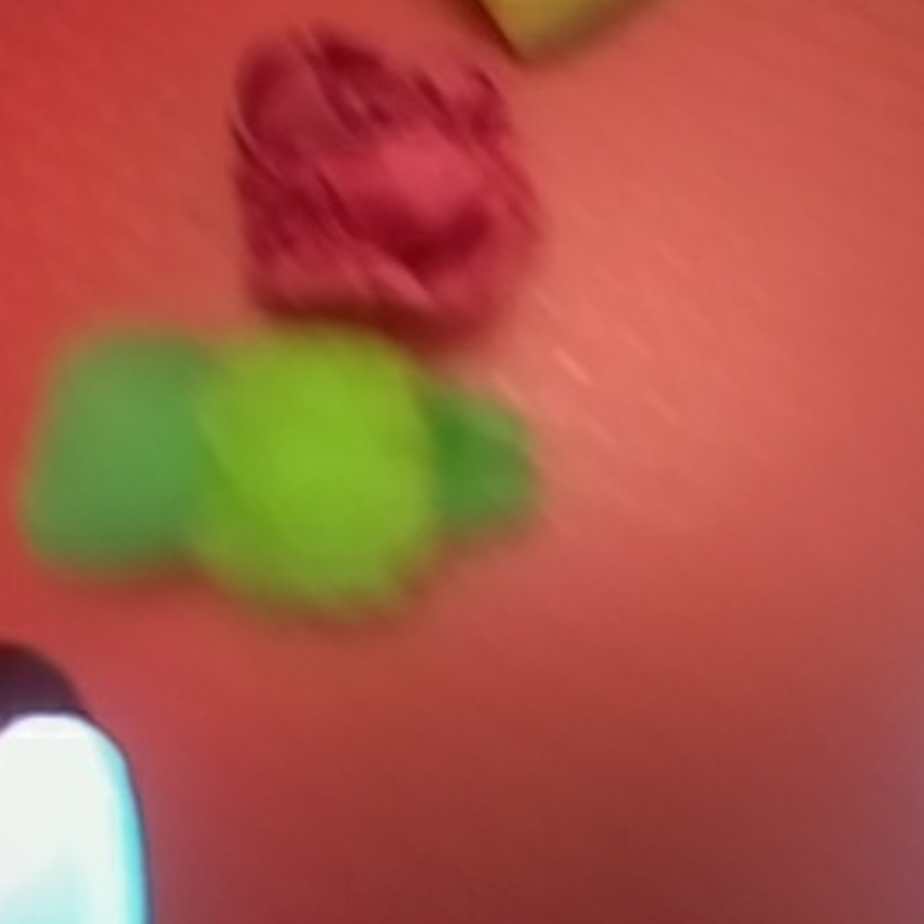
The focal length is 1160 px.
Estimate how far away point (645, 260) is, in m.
0.201
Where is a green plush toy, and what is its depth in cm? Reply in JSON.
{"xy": [295, 463], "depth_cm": 16.2}
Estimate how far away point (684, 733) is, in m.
0.186
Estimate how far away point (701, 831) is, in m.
0.183
